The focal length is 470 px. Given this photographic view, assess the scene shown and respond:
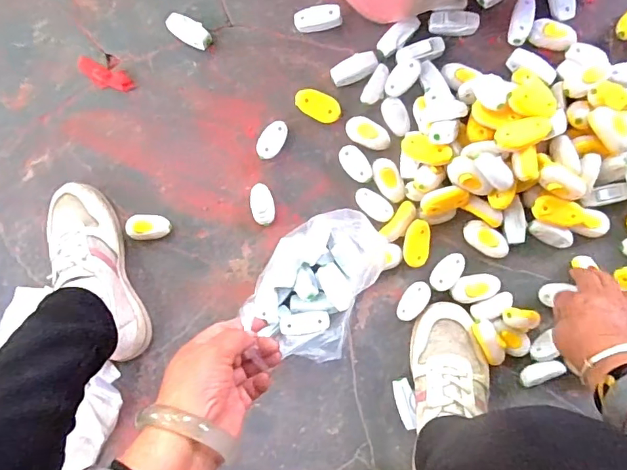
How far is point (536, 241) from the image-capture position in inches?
24.44

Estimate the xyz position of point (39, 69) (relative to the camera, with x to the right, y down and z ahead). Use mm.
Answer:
(-393, -237, 672)

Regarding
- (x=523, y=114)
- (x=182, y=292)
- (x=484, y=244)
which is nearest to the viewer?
(x=523, y=114)

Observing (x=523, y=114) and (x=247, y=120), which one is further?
(x=247, y=120)

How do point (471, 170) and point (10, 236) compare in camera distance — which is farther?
point (10, 236)

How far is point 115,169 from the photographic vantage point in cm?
65.0

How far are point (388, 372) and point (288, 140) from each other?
13.18 inches

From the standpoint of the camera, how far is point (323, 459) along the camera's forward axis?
619 millimetres

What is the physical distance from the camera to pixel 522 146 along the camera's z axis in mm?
530

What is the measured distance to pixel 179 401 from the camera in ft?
1.041

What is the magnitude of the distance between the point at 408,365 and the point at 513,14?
47.8 centimetres

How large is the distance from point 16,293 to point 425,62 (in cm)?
64.0

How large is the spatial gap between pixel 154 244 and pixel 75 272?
112mm

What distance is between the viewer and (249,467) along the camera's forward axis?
0.636 m

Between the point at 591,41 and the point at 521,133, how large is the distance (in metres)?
0.210

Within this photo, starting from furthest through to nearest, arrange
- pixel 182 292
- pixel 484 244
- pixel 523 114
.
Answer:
pixel 182 292
pixel 484 244
pixel 523 114

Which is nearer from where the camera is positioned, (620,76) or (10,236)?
(620,76)

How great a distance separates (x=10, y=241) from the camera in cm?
66.7

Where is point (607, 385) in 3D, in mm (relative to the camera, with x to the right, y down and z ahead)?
(262, 134, 418)

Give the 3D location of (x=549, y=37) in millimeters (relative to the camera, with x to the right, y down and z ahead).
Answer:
(300, -251, 596)

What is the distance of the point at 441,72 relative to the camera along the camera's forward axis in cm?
60.3

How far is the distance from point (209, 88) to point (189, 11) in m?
0.116

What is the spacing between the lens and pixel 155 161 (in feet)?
2.134
